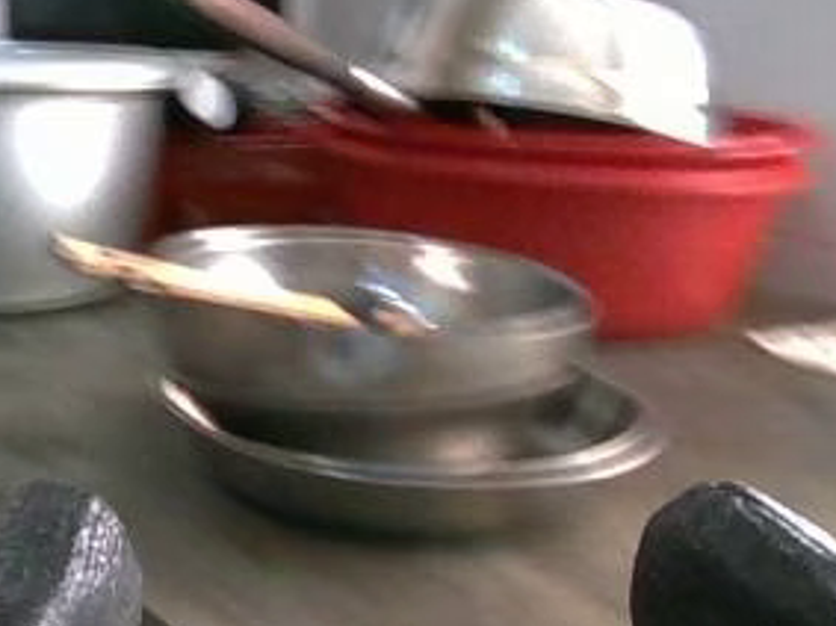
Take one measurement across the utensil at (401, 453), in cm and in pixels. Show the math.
Actual size ≈ 14.6 cm
Opposite edges: (204, 459), (658, 446)
Size in pixels = √((658 - 204)² + (459 - 446)²) = 454 px
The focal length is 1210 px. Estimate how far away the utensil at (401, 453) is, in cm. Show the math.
Depth = focal length · actual size / size in pixels = 1210 · 14.6 / 454 = 38.9 cm
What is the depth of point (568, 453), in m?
0.406
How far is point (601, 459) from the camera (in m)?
0.373
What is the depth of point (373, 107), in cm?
59.2
